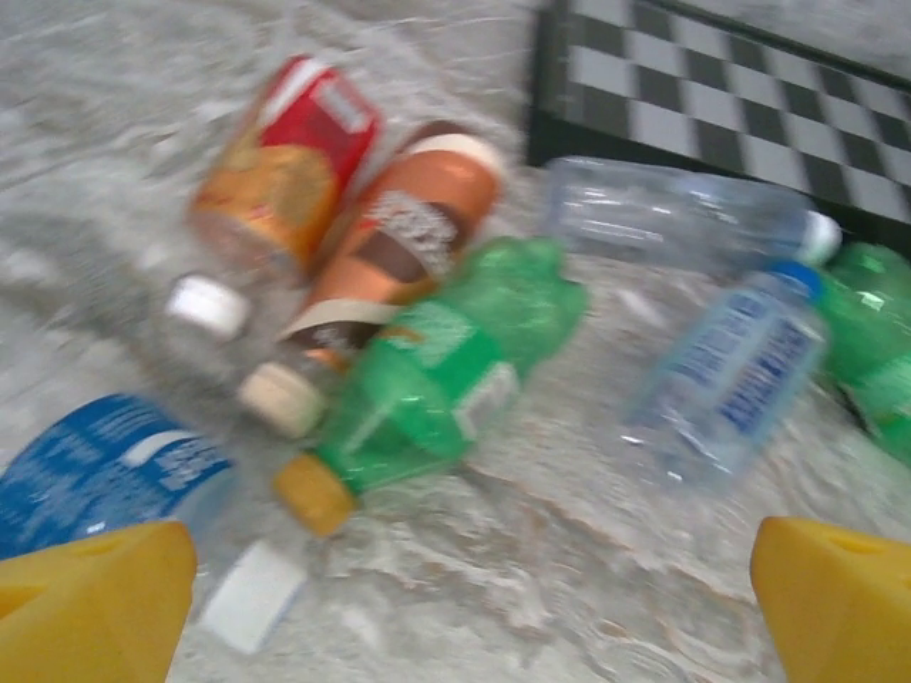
Which sideways error, left or right from the camera's view, does the gripper have when the yellow cap near (320, 501) is the reference?
1) left
2) right
2

If the white cap near (251, 601) were reflected across the gripper in the camera view, which side of the gripper would it end up on, right or left?
1) left
2) right
2

Split the photo with one vertical cut so the white cap near (251, 601) and the green plastic bottle near (441, 373) land in different parts: is the green plastic bottle near (441, 373) in the right or left part?
1) left
2) right
2

Turning the photo 90 degrees so its left edge becomes the bottom, would the yellow cap near (320, 501) be above or below the gripper?
1) below
2) above
1

